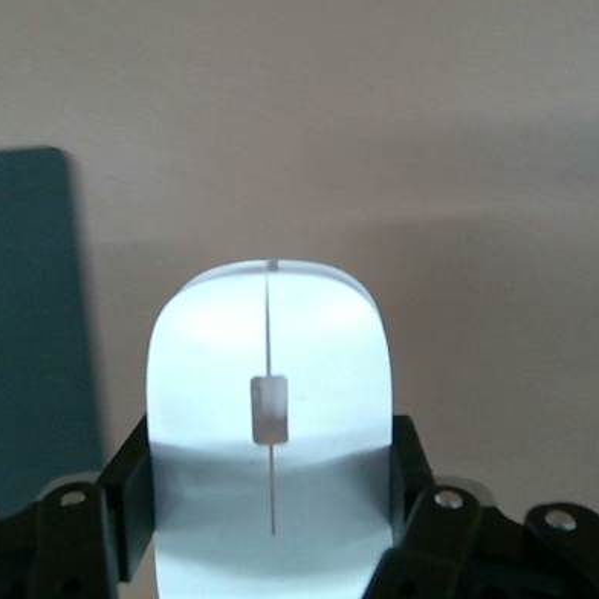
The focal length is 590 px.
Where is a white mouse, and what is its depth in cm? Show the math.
Pixel: (269, 407)
Edge pixels: (148, 429), (390, 429)
Apparent size = 390 − 148 = 242 px
Actual size ≈ 5.8 cm
Depth = focal length × actual size ÷ apparent size = 590 × 5.8 ÷ 242 = 14.1 cm
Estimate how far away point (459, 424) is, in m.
0.282
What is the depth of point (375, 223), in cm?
27.1
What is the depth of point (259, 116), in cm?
26.5
